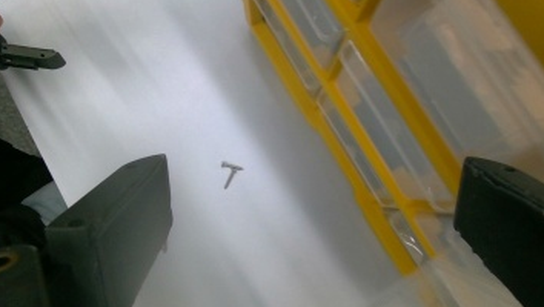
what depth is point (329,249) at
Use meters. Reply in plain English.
The depth of point (329,249) is 0.376 meters.
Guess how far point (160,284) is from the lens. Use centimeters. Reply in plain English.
The distance between the lens and point (160,284) is 36.9 centimeters.
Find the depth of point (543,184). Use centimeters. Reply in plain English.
Relative to the camera, point (543,184) sits at a depth of 7.6 centimeters.
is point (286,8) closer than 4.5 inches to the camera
Nope
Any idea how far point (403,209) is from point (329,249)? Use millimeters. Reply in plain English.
As the crow flies, point (403,209) to point (329,249) is 137 millimeters.
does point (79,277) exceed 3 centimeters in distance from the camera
Yep
